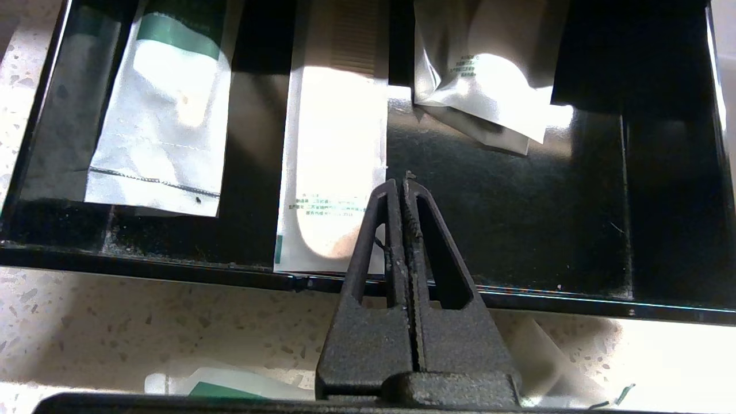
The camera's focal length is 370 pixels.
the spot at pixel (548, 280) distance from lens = 14.1 cm.
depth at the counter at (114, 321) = 13.9 cm.
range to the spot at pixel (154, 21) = 13.2 cm.
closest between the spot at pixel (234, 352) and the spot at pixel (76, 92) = The spot at pixel (76, 92).
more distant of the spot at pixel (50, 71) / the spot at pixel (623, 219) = The spot at pixel (623, 219).
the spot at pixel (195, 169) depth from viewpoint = 13.4 cm.
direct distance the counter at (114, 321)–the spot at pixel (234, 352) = 4.7 cm.
